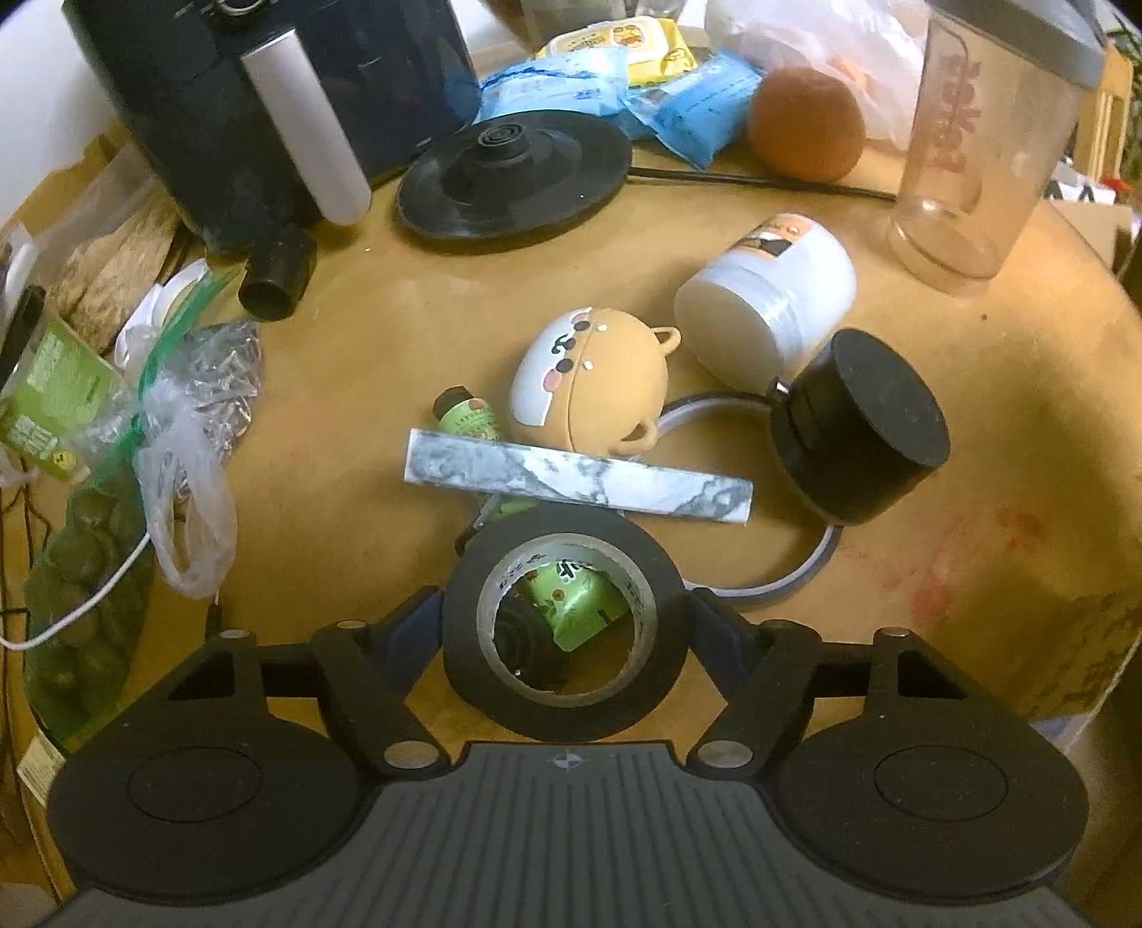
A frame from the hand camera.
How wide does the hand have to open to take the marble strip? Roughly 1.5 cm
distance camera the marble strip Roughly 13.6 cm
